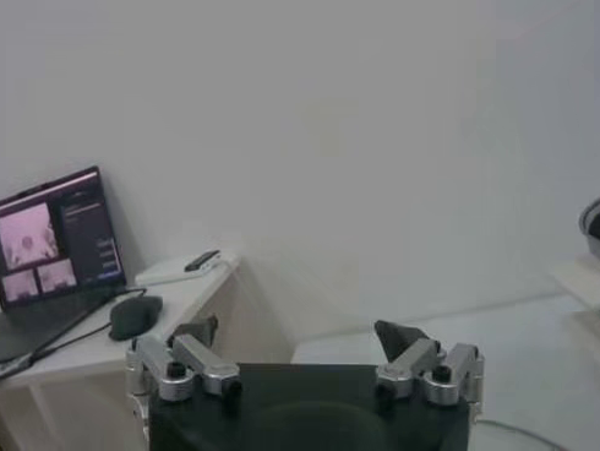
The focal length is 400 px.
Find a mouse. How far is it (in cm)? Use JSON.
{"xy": [135, 314], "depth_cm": 55.4}
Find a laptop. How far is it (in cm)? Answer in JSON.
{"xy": [48, 232], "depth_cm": 87.6}
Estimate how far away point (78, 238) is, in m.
0.856
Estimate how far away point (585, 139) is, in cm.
61.6
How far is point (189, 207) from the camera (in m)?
0.807
